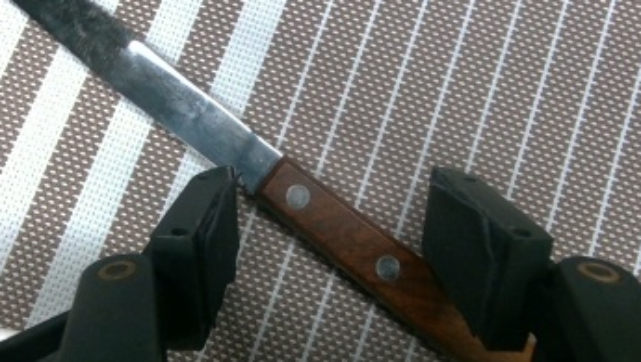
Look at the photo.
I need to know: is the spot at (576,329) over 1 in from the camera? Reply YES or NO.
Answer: YES
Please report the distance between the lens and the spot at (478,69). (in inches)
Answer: That's 4.5 in.
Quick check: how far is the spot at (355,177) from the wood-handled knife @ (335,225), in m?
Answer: Just about 0.015 m.
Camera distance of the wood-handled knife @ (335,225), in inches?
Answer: 4.0 in.
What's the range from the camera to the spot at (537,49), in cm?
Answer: 11.6 cm or so.
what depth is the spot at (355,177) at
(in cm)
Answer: 10.9 cm from the camera.
